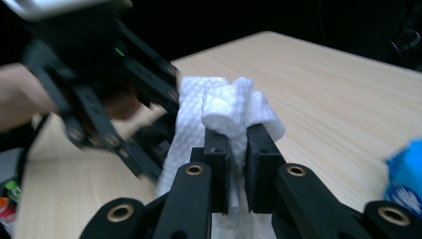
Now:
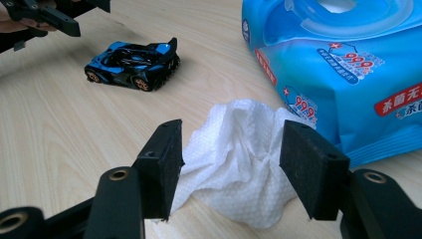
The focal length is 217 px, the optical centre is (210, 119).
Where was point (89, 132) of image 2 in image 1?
out of view
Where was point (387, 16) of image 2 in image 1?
out of view
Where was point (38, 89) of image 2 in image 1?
[92, 174]
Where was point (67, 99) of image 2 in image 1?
hidden
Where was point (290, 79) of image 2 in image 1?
out of view
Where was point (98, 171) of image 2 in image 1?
out of view
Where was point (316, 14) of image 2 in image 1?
out of view
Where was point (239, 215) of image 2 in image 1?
out of view
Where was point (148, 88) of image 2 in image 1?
out of view
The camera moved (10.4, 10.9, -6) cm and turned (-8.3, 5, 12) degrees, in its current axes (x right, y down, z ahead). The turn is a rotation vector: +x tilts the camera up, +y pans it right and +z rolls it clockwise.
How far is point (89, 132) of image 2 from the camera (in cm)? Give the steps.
Match in image 1: out of view, so can't triangulate
Depth by eye ≈ 23.6 cm
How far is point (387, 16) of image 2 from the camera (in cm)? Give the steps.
Match in image 1: out of view, so can't triangulate
Depth by eye ≈ 14.9 cm
